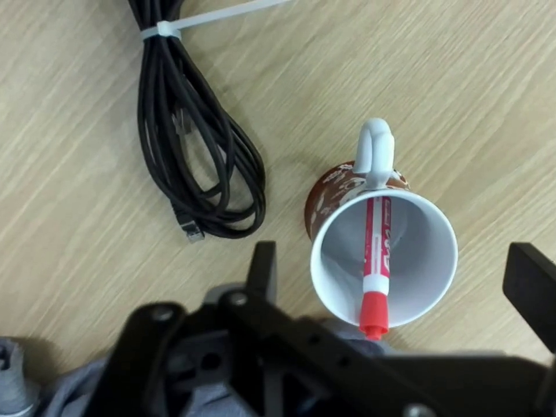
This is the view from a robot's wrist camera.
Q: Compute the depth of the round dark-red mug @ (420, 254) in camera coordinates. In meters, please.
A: 0.294 m.
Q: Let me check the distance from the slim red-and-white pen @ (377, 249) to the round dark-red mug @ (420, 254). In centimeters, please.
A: 4.2 cm.
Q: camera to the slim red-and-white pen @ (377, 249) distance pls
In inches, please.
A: 10.7 in.
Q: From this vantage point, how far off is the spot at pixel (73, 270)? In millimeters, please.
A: 362 mm.
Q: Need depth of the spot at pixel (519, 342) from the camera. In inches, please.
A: 15.0 in.
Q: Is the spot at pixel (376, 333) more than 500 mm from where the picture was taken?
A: No.
